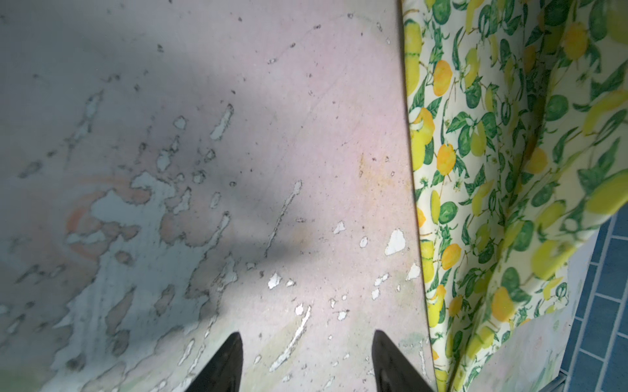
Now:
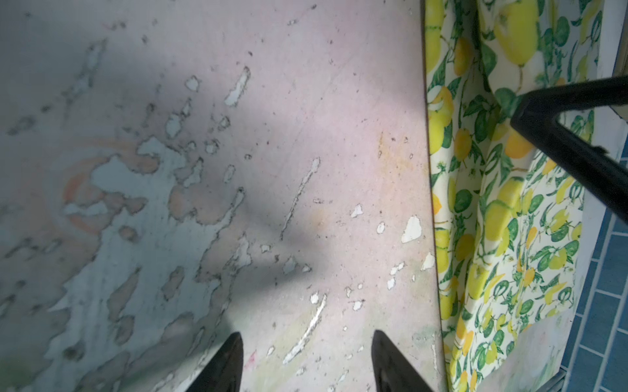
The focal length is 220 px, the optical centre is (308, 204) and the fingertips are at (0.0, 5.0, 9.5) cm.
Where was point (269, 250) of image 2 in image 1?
[254, 267]
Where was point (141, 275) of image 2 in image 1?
[136, 293]
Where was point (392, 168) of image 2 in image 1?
[373, 186]
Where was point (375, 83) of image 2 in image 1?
[354, 108]
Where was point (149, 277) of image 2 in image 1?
[143, 295]
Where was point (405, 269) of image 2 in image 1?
[390, 280]
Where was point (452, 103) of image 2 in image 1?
[432, 122]
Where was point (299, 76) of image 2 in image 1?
[280, 109]
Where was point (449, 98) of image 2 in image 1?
[429, 117]
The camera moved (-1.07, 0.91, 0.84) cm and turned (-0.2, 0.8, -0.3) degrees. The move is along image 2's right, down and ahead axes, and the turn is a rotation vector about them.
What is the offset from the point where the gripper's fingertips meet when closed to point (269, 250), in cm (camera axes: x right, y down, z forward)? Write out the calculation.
Same point in image 1: (254, 267)
Lens distortion: small
With the camera's turn undone = (254, 267) rotated by (0.2, -0.8, 0.3) degrees = (250, 266)
Disparity in x = 250 − 269 = -19 px
Pixels from centre = 250 − 308 = -58 px
Depth = (focal length × move right − pixels from centre × move ahead) ÷ disparity = (220 × (-1.07) − (-58) × 0.84) ÷ (-19) = (-235.4 − (-48.72)) ÷ (-19) = -186.68 ÷ (-19) = 9.8 cm
Right of the camera ≈ -1.7 cm
Down from the camera ≈ 1.9 cm
Offset = (right, down, depth) − fingertips = (-1.7, 1.9, 9.8) − (0.0, 5.0, 9.5) = (-1.7, -3.1, 0.3) cm
Is that point where the fingertips would close? no
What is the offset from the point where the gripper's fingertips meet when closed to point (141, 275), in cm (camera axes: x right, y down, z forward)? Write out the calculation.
Same point in image 1: (136, 293)
Lens distortion: small, but non-square pixels can throw off triangulation
Depth by eye ≈ 7.9 cm
Right of the camera ≈ -6.0 cm
Down from the camera ≈ 2.4 cm
Offset = (right, down, depth) − fingertips = (-6.0, 2.4, 7.9) − (0.0, 5.0, 9.5) = (-6.0, -2.6, -1.6) cm
Is that point where the fingertips would close? no
